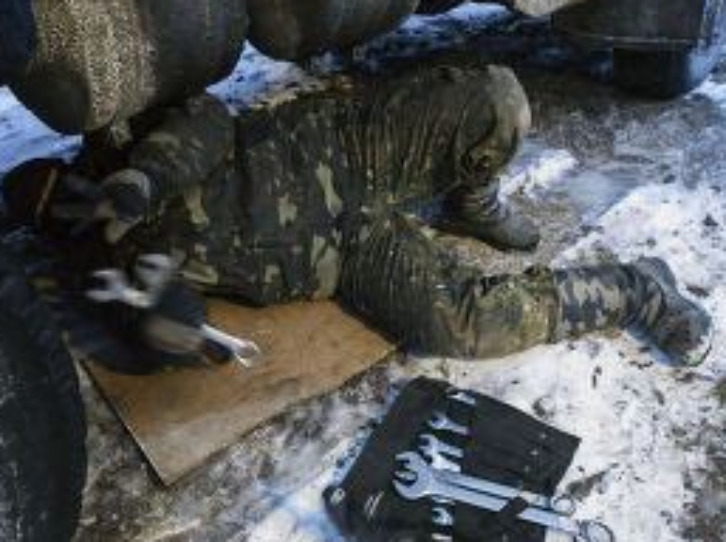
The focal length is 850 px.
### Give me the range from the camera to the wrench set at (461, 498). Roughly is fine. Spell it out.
Four feet.

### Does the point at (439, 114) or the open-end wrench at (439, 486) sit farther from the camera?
The point at (439, 114).

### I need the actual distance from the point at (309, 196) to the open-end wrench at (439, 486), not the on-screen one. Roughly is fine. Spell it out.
Two feet.

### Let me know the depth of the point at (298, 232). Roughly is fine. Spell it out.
Five feet.

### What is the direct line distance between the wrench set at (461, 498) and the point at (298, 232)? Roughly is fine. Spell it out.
Two feet.

